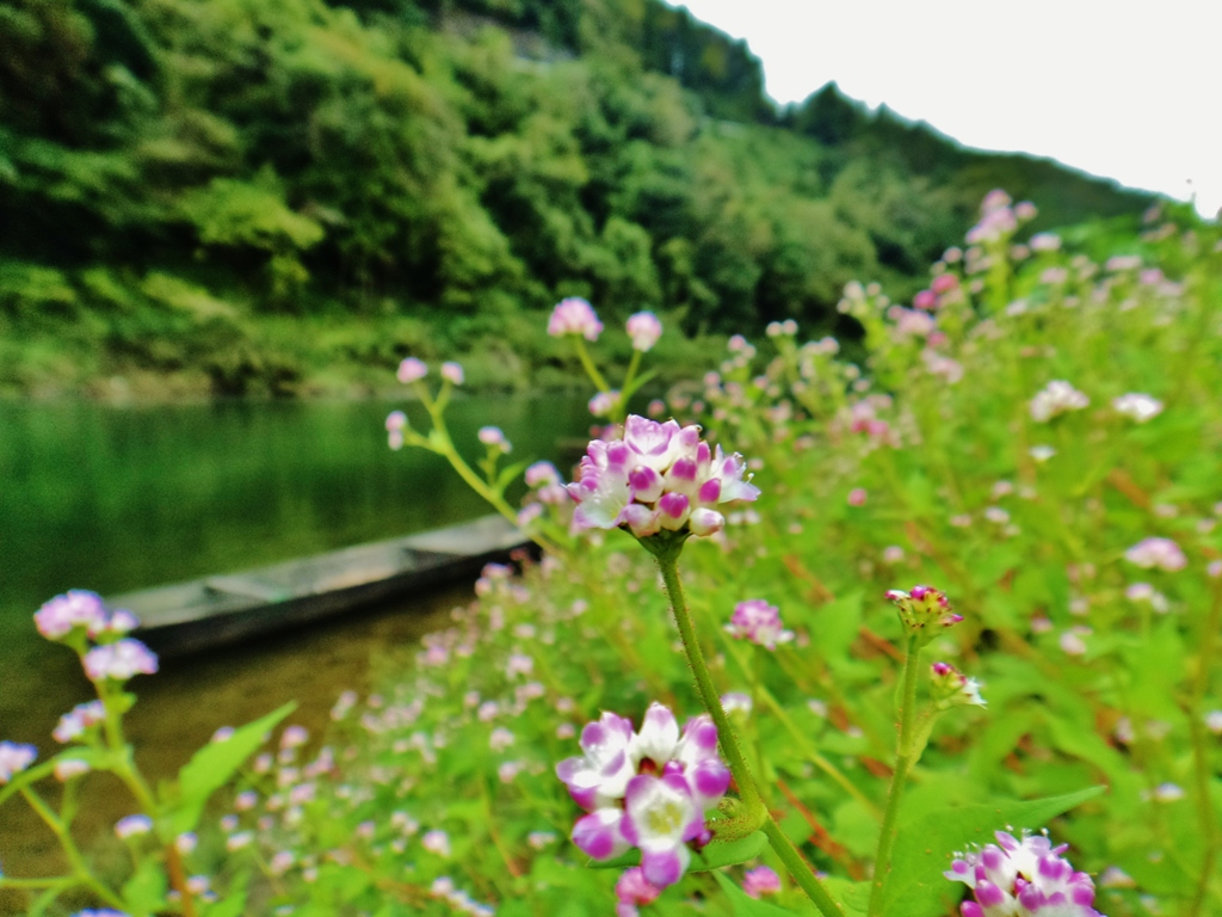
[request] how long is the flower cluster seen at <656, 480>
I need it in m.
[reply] 0.014 m
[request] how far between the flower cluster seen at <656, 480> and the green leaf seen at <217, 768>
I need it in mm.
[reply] 91 mm
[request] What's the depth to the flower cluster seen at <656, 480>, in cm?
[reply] 5.3 cm
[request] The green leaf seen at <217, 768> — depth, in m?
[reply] 0.102 m
